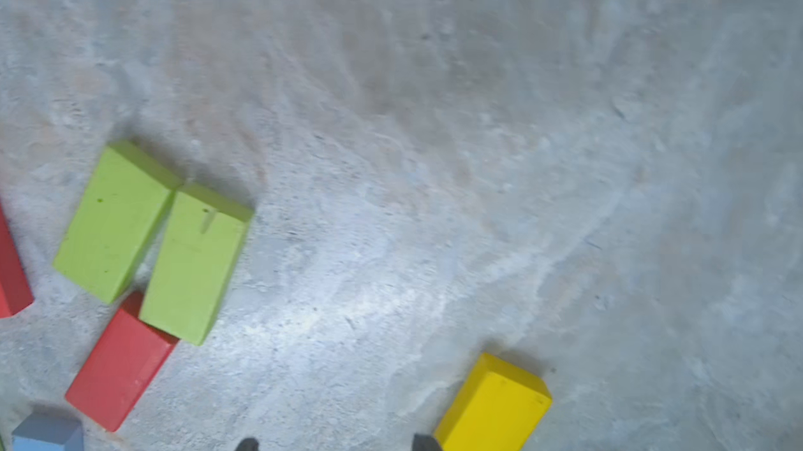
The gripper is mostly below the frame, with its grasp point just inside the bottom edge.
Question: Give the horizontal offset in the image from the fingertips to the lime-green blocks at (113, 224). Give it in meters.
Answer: 0.094 m to the left to line up with the lime-green blocks at (113, 224).

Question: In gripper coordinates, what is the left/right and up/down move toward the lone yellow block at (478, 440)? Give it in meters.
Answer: The in-plane displacement from the gripper axis to the lone yellow block at (478, 440) amounts to 0.059 m to the right and 0.081 m down.

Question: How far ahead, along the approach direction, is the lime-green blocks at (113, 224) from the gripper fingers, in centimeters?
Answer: 9.1 cm.

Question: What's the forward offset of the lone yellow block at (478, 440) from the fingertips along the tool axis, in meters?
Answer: I'd say 0.062 m.

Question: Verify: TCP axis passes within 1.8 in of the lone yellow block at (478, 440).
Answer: no

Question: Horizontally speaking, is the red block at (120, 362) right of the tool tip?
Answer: no

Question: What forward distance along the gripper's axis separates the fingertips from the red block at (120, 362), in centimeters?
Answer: Approximately 8.1 cm.

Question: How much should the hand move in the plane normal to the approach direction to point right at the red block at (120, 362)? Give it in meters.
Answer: Aligning the claw with the red block at (120, 362) in the gripper's frame takes 0.101 m to the left and 0.060 m down.

